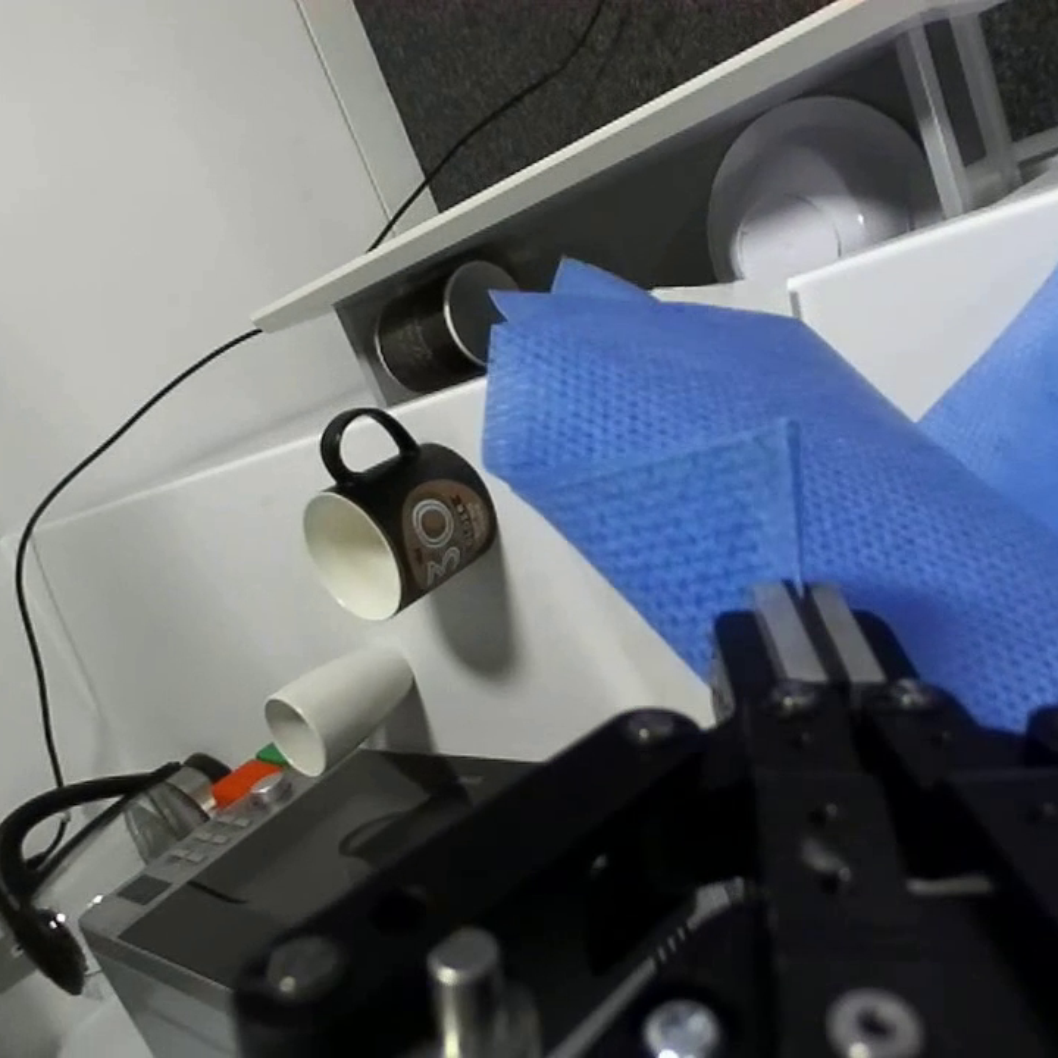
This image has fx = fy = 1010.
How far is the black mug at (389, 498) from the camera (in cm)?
64.7
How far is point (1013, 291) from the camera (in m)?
0.408
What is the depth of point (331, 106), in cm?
168.4
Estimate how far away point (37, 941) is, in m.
0.971
